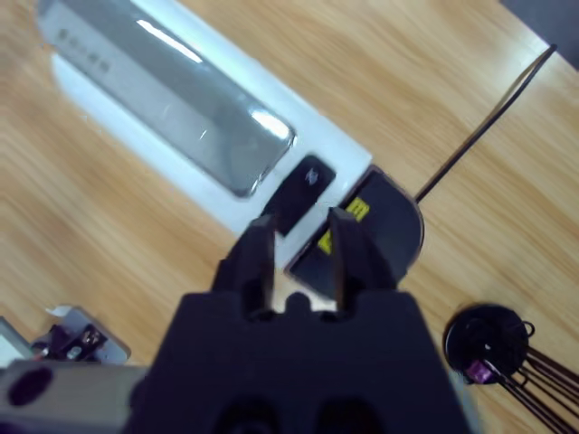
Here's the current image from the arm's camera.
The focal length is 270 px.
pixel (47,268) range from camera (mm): 390
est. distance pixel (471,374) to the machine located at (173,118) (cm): 41.3
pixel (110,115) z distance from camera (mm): 167
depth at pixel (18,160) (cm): 38.3
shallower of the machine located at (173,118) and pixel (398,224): machine located at (173,118)
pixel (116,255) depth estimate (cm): 38.3
